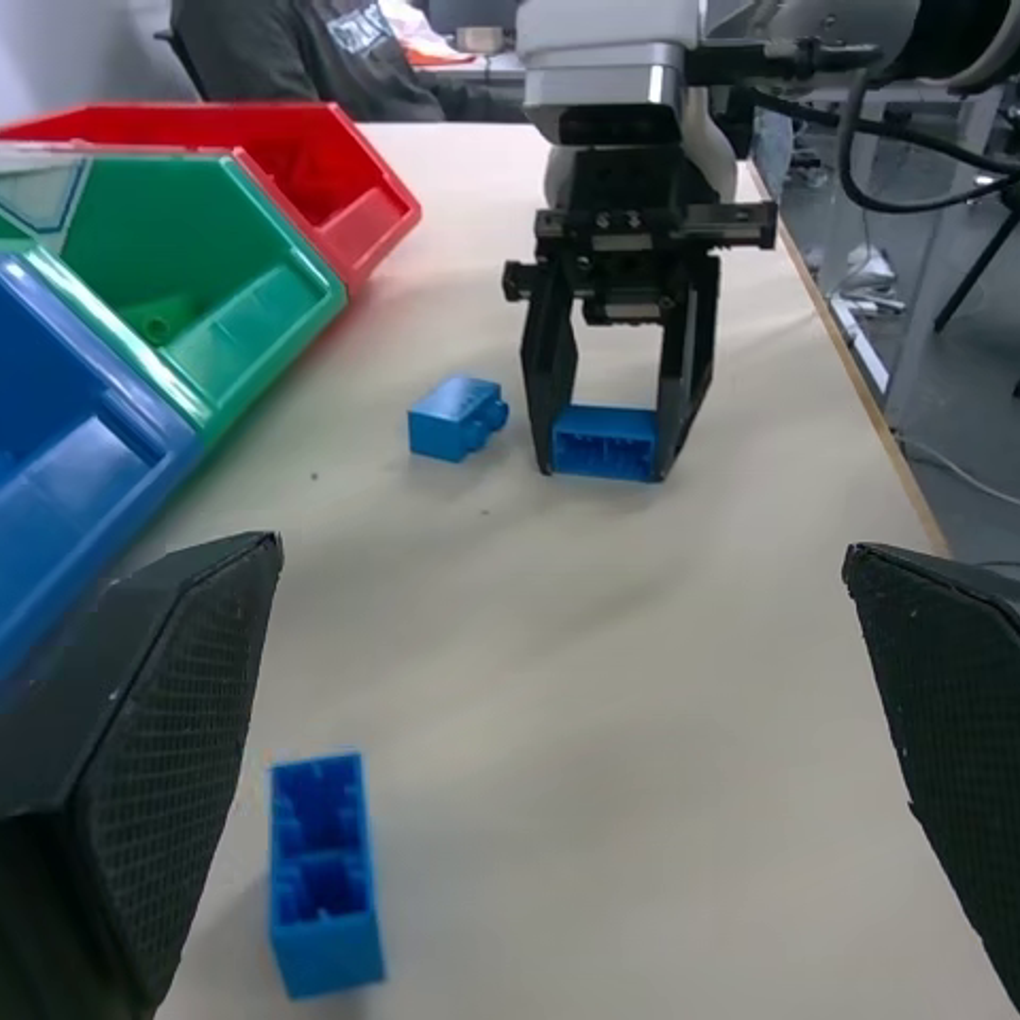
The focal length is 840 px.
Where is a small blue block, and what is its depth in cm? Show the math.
Pixel: (451, 423)
Endpoints: (415, 451), (498, 385)
Size in pixels = sqrt((498 - 415)^2 + (451 - 385)^2) = 106 px
Actual size: about 3.7 cm
Depth = focal length * actual size / size in pixels = 840 * 3.7 / 106 = 29.3 cm
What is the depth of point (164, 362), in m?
0.23
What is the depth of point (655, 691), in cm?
19.3
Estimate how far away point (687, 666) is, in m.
0.20
